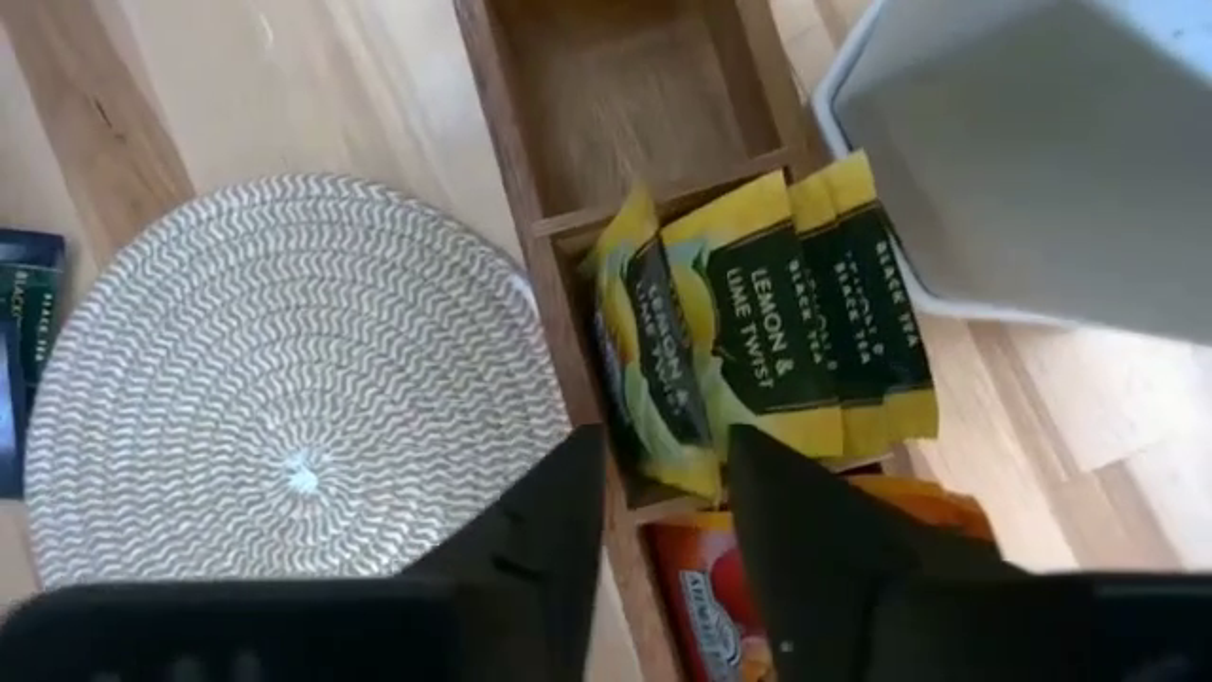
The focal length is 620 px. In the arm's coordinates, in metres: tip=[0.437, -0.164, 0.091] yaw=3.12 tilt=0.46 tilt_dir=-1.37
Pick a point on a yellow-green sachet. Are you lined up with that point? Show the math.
Yellow-green sachet: pixel (637, 321)
Where the gripper would land: (681, 437)
Offset right in the image ≈ -0.011 m
Offset up in the image ≈ 0.027 m
Image right, in the arm's axes = (cos(yaw), sin(yaw)) = (cos(3.12), sin(3.12)) = (-1.000, 0.022)
Image up, in the arm's axes = (-sin(yaw), cos(yaw)) = (-0.022, -1.000)
Move = offset right · image right + offset up · image up = -0.011 · (-1.000, 0.022) + 0.027 · (-0.022, -1.000) = (0.010, -0.027) m
Goal = tip + move = (0.437, -0.164) + (0.010, -0.027) = (0.447, -0.191) m
Length of the move = √(0.010² + (-0.027)²) = 0.029 m
Lined up (within 0.02 m)? 0.029 ≥ 0.02, so no
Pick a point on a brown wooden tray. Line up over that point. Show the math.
Brown wooden tray: pixel (637, 88)
Where the gripper would land: (681, 437)
Offset right in the image ≈ -0.014 m
Offset up in the image ≈ 0.106 m
Image right, in the arm's axes = (cos(yaw), sin(yaw)) = (cos(3.12), sin(3.12)) = (-1.000, 0.022)
Image up, in the arm's axes = (-sin(yaw), cos(yaw)) = (-0.022, -1.000)
Move = offset right · image right + offset up · image up = -0.014 · (-1.000, 0.022) + 0.106 · (-0.022, -1.000) = (0.012, -0.106) m
Goal = tip + move = (0.437, -0.164) + (0.012, -0.106) = (0.449, -0.270) m
Length of the move = √(0.012² + (-0.106)²) = 0.107 m
Lined up to begin with (within 0.02 m)? 0.107 ≥ 0.02, so no
